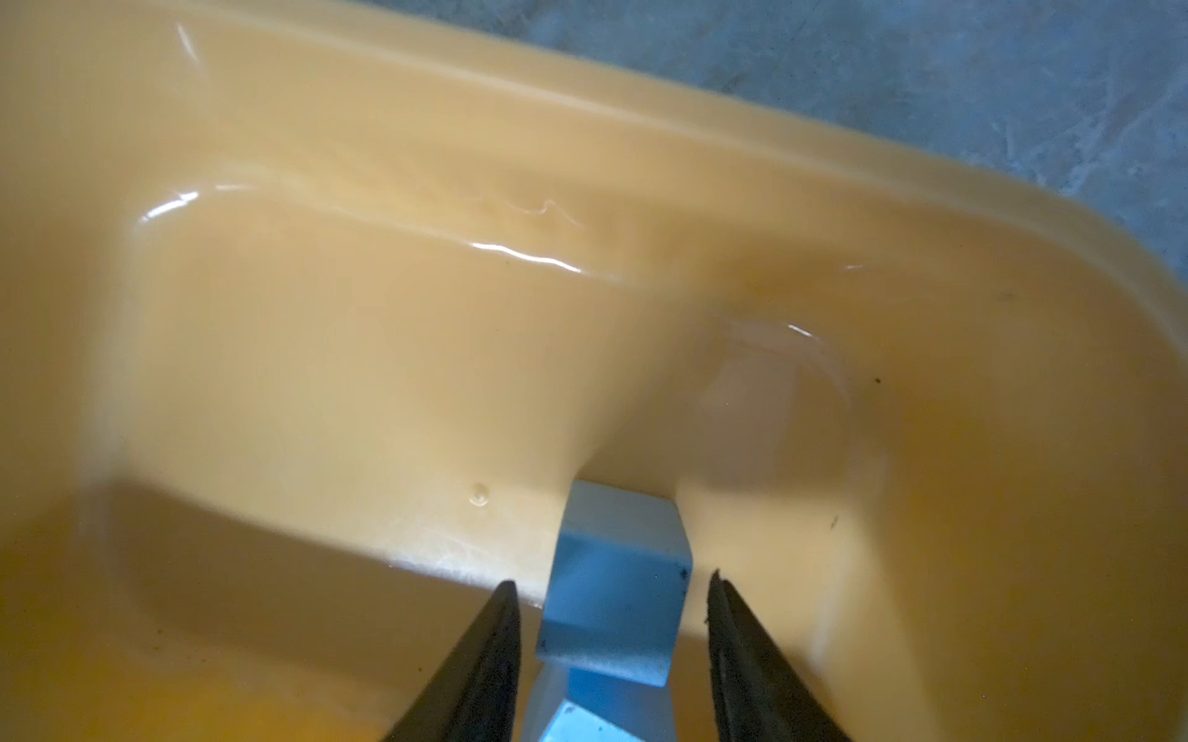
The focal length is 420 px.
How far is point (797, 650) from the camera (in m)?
0.12
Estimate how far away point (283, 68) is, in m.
0.08
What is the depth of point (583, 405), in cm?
12.1
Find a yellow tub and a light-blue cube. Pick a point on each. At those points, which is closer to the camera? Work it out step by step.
Yellow tub: pixel (402, 269), depth ≈ 11.7 cm
Light-blue cube: pixel (624, 558), depth ≈ 8.7 cm
Compare the depths: 8.7 < 11.7
Closer: light-blue cube
